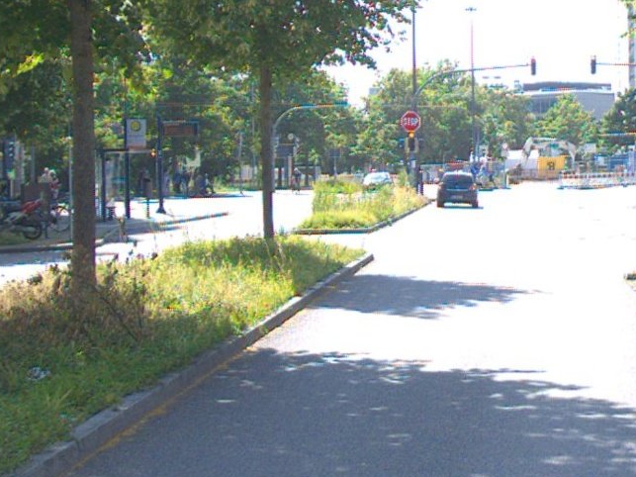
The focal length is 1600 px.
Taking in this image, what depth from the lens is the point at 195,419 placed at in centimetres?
1029

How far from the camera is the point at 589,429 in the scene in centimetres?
974

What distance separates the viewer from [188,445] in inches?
367

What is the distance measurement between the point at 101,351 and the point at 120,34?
12.9 feet

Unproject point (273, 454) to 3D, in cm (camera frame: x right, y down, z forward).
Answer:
(-23, 114, 902)

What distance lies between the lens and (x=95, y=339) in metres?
12.6

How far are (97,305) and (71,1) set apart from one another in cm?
278

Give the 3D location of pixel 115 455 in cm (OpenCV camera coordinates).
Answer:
(-109, 112, 904)

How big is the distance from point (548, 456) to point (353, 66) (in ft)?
53.7

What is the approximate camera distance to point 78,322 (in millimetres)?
13194

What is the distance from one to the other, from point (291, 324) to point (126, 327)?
179 inches

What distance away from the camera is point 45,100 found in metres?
38.1

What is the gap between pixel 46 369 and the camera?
10980mm

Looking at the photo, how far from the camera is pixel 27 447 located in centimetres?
827

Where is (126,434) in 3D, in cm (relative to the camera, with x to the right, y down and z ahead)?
(-109, 107, 950)

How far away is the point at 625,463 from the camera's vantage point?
8.49m

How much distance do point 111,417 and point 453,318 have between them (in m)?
7.82
